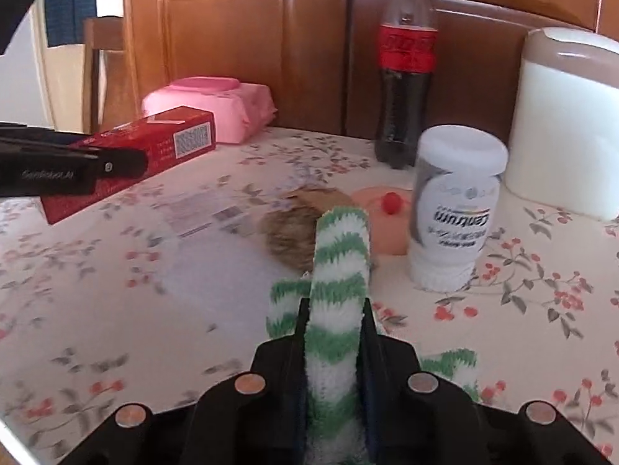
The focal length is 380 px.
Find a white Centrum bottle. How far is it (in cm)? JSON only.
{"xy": [453, 209], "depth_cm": 22.8}
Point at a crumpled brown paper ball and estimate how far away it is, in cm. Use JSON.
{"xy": [295, 227], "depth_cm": 24.7}
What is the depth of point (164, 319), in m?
0.241
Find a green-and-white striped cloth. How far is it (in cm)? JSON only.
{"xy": [336, 301], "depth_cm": 9.9}
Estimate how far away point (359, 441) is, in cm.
8.5
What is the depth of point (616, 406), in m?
0.172
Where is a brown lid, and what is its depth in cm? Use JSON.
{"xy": [590, 60], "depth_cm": 28.6}
